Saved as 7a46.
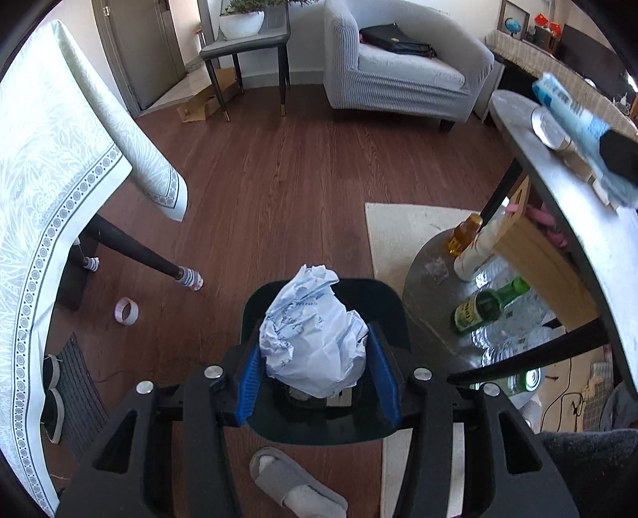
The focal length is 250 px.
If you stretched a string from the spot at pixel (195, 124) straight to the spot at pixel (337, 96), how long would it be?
Around 811 mm

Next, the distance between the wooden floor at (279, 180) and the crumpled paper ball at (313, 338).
Around 811 mm

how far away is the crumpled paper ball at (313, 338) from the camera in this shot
Around 90 mm

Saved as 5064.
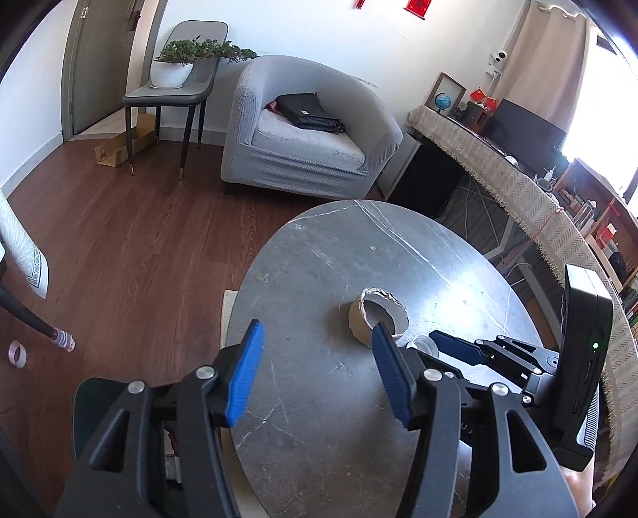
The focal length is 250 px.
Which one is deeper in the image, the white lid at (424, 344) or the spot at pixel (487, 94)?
The spot at pixel (487, 94)

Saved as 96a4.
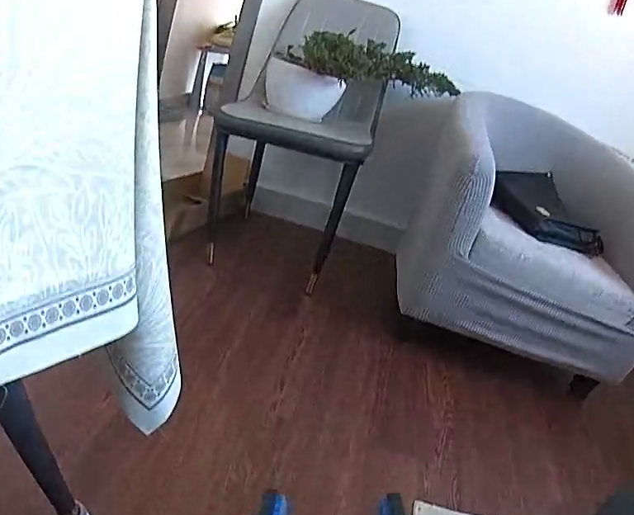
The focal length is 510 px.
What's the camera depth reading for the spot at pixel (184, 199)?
Around 1651 mm

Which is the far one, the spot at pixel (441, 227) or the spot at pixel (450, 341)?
The spot at pixel (450, 341)

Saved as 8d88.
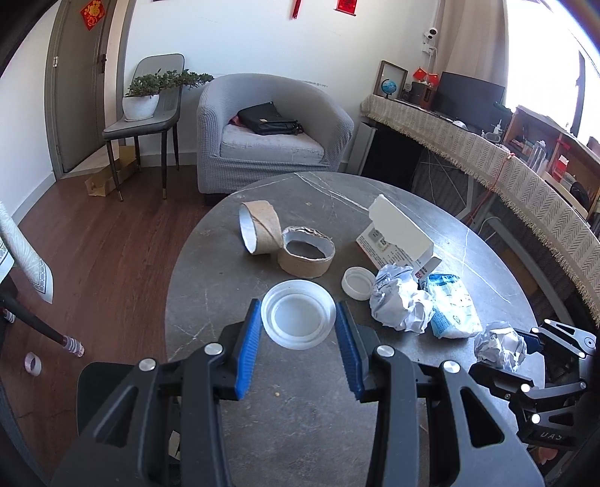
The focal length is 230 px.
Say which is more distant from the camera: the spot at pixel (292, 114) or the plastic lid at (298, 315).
The spot at pixel (292, 114)

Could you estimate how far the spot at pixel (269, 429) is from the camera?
Around 100 mm

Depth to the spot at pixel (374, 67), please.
Around 1199 mm

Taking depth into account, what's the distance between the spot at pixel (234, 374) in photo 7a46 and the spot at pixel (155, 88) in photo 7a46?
Around 2439 mm

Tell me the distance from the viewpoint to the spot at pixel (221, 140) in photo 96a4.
Around 1304 mm

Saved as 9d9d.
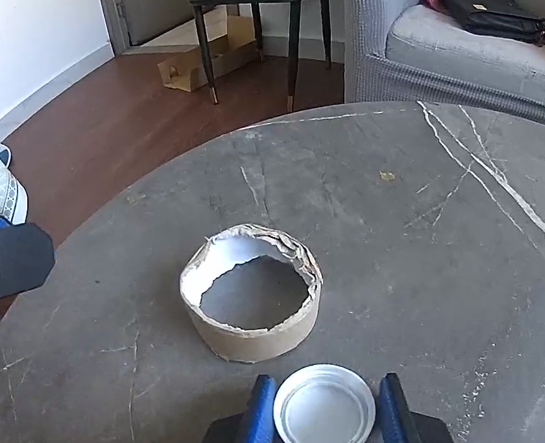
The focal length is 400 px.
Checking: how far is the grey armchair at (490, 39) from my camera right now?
Around 797 mm

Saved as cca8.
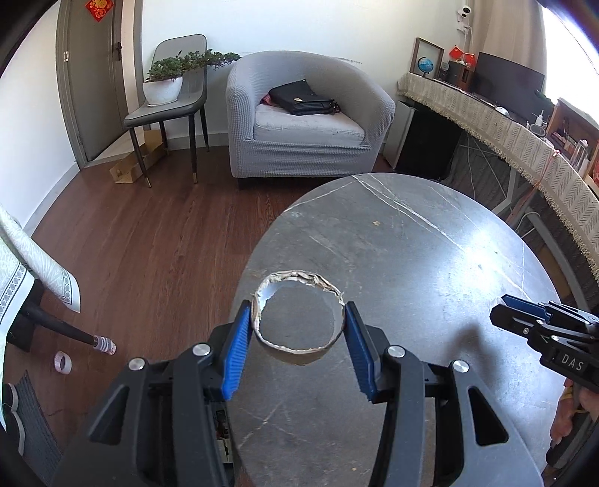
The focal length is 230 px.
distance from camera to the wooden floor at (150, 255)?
Around 785 mm

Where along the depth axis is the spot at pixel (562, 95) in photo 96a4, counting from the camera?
Around 1490 mm

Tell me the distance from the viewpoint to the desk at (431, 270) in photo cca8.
Around 197 mm

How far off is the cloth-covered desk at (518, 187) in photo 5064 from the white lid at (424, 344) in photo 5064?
Around 967 mm

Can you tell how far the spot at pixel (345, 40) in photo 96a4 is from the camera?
Around 1233 mm

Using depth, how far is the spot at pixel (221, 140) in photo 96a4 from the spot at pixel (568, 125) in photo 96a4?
Around 1065 mm

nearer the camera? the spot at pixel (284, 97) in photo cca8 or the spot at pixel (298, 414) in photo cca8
The spot at pixel (298, 414) in photo cca8

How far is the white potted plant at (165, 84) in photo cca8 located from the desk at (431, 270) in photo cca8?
Around 1247 mm

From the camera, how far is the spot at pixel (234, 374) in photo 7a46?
Around 76 mm

